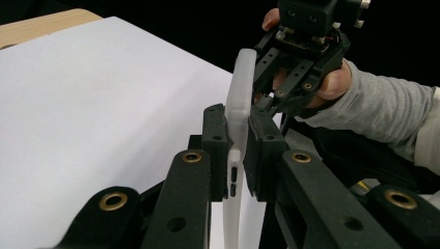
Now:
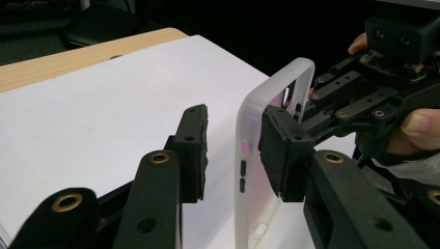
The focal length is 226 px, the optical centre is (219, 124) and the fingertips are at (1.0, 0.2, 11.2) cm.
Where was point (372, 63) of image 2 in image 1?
[287, 39]
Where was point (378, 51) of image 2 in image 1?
[290, 27]
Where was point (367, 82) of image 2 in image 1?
[286, 56]
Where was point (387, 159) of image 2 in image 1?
[305, 113]
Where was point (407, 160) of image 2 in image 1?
[319, 110]
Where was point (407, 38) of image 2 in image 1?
[314, 16]
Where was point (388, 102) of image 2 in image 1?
[310, 73]
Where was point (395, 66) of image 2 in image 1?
[306, 40]
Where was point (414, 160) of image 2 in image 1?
[324, 109]
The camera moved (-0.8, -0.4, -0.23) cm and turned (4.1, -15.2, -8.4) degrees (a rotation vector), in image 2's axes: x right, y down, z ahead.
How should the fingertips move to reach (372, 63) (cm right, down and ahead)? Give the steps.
Match in image 1: (287, 39)
Lens distortion: small
With the camera's turn undone = (287, 39) rotated by (-4.1, 15.2, 8.4) degrees = (370, 64)
Shift in x = 370 − 372 = -2 px, too small to triangulate
Estimated depth ≈ 21.5 cm
Right of the camera ≈ 14.7 cm
Down from the camera ≈ -5.9 cm
Offset = (right, down, depth) − fingertips = (14.7, -5.9, 21.5) − (1.0, 0.2, 11.2) = (13.7, -6.1, 10.3) cm
Between the fingers? no
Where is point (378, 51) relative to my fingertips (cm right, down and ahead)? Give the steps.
Match in image 1: (290, 27)
Lens distortion: small
With the camera's turn undone = (290, 27) rotated by (-4.1, 15.2, 8.4) degrees = (375, 51)
Shift in x = 375 − 378 = -3 px, too small to triangulate
Estimated depth ≈ 21.9 cm
Right of the camera ≈ 15.6 cm
Down from the camera ≈ -7.2 cm
Offset = (right, down, depth) − fingertips = (15.6, -7.2, 21.9) − (1.0, 0.2, 11.2) = (14.6, -7.4, 10.7) cm
Between the fingers? no
